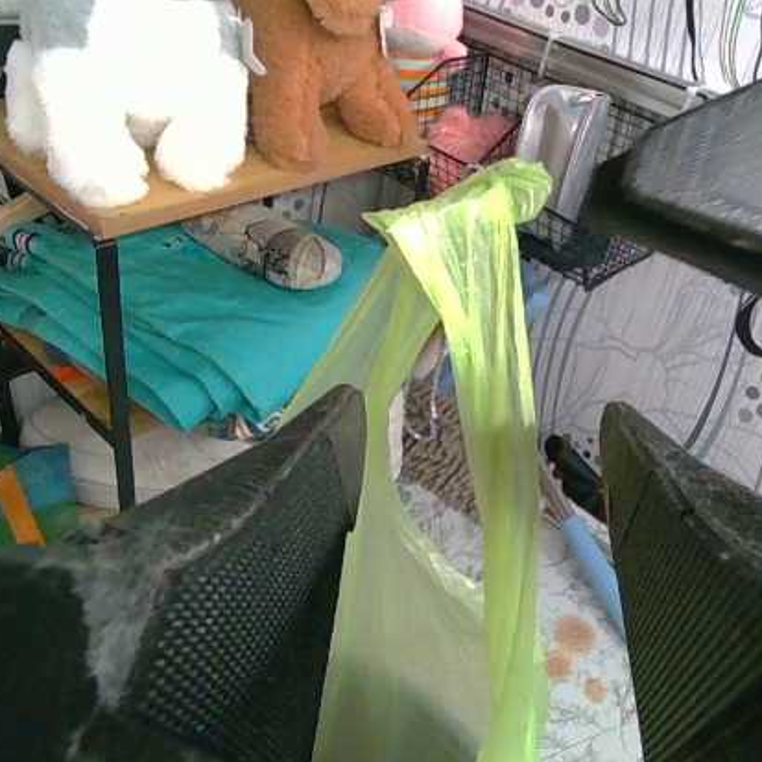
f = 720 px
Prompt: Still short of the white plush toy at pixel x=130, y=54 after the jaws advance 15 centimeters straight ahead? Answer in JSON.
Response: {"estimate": true}

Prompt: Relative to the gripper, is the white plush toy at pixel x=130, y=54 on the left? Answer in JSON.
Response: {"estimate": true}

